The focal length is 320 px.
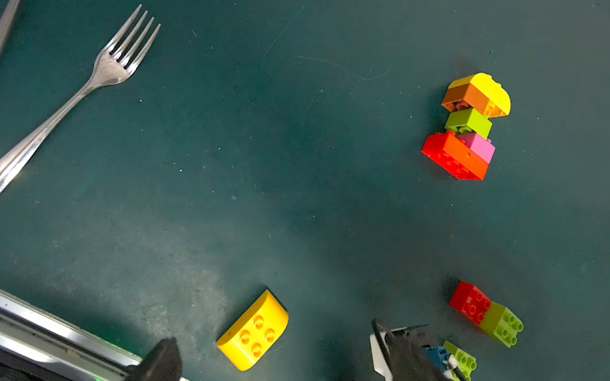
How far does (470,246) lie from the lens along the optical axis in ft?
1.25

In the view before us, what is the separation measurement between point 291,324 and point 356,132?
18.8 centimetres

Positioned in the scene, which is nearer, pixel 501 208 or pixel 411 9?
pixel 411 9

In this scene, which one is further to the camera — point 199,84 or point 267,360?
point 267,360

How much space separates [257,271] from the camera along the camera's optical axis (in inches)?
11.54

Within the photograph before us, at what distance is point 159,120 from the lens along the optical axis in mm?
259

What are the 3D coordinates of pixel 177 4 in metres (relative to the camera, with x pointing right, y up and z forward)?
(-0.109, 0.148, 0.261)

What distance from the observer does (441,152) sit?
1.086 ft

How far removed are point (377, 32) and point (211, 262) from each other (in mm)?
270

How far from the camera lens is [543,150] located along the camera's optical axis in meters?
0.42

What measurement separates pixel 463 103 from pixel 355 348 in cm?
26.4

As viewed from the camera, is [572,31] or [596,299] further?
[596,299]

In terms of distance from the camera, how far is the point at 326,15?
30.9 cm

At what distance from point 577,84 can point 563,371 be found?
0.36m

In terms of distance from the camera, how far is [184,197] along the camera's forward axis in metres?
0.27

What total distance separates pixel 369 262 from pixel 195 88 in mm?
232

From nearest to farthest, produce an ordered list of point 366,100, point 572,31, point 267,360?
point 267,360 → point 366,100 → point 572,31

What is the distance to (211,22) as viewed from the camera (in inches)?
10.68

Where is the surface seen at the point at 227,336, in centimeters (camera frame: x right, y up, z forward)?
(-6.8, -11.9, 27.5)

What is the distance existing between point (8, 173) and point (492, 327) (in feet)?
1.52

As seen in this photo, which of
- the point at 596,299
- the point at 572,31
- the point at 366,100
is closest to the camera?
the point at 366,100

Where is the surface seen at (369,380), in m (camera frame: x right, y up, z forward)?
(0.066, -0.186, 0.340)

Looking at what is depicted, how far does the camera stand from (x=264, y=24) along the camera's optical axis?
288 millimetres
